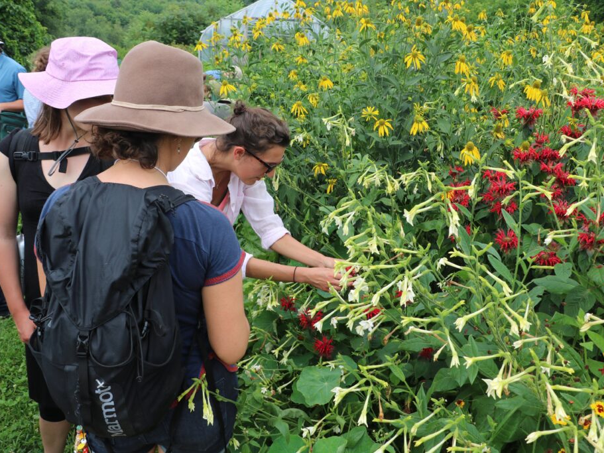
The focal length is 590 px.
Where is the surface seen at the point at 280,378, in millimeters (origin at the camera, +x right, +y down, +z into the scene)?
(-75, 524, 2052)

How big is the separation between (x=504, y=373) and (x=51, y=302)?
1.05 meters

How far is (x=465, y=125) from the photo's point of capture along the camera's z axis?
2.42 metres

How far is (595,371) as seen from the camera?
151cm

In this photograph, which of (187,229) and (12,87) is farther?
(12,87)

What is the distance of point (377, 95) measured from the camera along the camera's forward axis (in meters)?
2.67

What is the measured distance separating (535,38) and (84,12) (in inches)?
1813

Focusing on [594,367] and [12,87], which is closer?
[594,367]

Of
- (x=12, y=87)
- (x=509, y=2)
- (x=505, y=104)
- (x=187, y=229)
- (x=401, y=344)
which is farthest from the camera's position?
(x=12, y=87)

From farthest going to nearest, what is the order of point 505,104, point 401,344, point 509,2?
point 509,2
point 505,104
point 401,344

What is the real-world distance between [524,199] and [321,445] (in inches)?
34.6

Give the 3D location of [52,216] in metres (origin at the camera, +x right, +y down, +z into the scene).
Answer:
(-0.57, -0.02, 1.36)

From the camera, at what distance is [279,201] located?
2625mm

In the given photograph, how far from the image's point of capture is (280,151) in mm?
2133

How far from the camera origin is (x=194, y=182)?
6.82 ft

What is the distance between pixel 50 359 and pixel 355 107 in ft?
6.07

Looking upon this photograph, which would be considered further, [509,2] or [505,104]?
[509,2]

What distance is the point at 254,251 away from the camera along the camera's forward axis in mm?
2885

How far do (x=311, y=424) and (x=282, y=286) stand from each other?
500 millimetres

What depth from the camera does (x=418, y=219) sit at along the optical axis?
2.18 m

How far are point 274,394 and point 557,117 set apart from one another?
59.2 inches

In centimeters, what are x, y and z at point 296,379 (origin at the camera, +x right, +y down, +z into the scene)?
(-2, 55, 214)

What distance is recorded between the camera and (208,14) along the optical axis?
109ft
